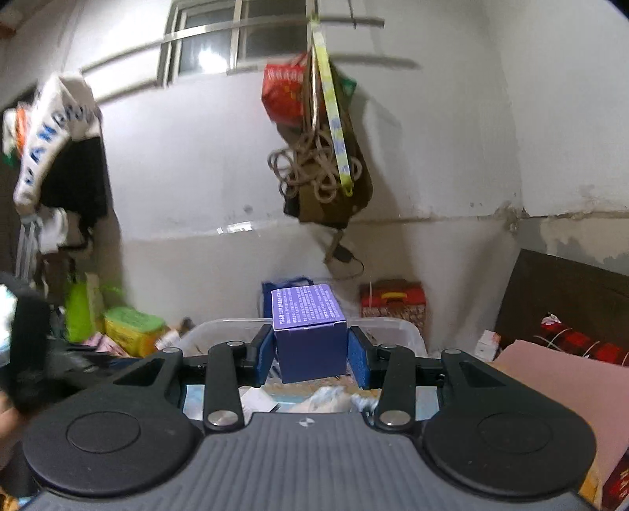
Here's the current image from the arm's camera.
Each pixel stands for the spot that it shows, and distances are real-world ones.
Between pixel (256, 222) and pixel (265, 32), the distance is 88.3cm.
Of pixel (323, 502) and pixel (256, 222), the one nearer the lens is pixel (323, 502).
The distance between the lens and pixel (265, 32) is 100.8cm.
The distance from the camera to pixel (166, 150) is 103.5cm.
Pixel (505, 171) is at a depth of 100.8cm.
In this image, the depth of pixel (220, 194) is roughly 105.8cm.
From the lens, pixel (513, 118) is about 97.0cm away.
